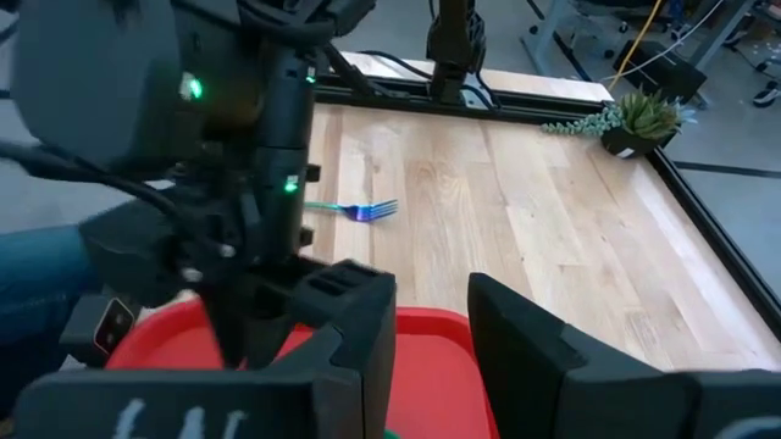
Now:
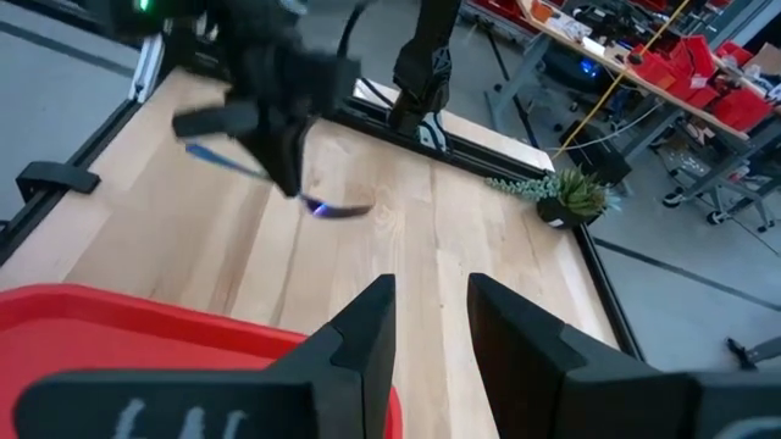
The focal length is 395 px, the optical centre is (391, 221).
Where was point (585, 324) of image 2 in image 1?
[678, 250]
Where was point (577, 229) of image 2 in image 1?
[651, 155]
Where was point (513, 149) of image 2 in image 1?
[563, 89]
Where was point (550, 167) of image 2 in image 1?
[608, 97]
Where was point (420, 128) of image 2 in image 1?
[463, 92]
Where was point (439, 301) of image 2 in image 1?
[519, 255]
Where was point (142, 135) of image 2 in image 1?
hidden
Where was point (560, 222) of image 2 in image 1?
[631, 151]
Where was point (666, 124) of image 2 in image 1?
[742, 14]
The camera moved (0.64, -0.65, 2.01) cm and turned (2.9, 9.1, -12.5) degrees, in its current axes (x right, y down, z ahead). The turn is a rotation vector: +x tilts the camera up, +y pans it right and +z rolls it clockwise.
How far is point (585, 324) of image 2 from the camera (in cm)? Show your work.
Match in image 1: (678, 250)
Lens distortion: small
Corrected for the turn = (678, 250) rotated by (-2.9, -9.1, 12.5) degrees = (580, 316)
Parallax in y = 316 - 324 = -8 px, too small to triangulate
Depth ~ 56.8 cm
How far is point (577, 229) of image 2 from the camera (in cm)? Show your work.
Match in image 1: (651, 155)
Lens distortion: small
Corrected for the turn = (651, 155) rotated by (-2.9, -9.1, 12.5) degrees = (574, 226)
Parallax in x = 574 - 577 = -3 px, too small to triangulate
Depth ~ 71.2 cm
